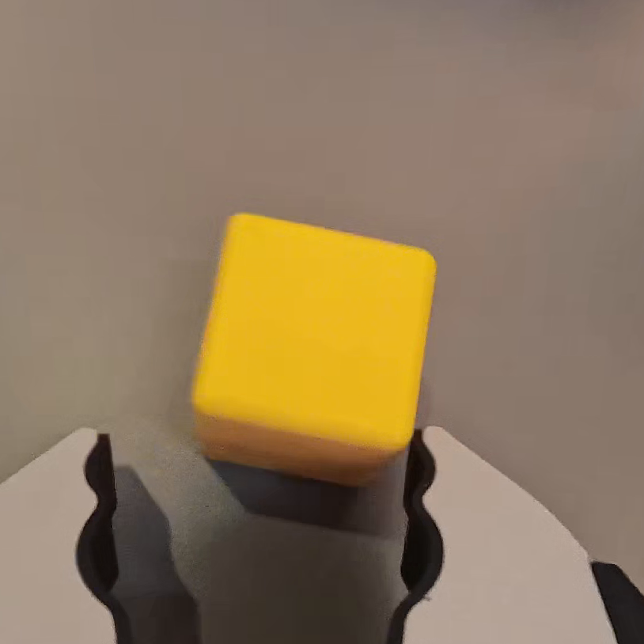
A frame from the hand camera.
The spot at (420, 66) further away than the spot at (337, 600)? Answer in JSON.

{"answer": true}

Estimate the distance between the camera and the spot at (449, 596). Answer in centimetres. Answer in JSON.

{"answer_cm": 7.9}

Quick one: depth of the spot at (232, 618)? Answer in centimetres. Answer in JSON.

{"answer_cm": 13.4}

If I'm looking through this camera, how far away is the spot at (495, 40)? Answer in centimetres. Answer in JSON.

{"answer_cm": 21.5}

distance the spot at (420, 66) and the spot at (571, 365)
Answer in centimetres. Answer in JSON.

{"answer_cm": 9.6}

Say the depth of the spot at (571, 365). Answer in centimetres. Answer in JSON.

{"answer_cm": 17.4}

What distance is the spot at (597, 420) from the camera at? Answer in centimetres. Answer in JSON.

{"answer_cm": 16.9}

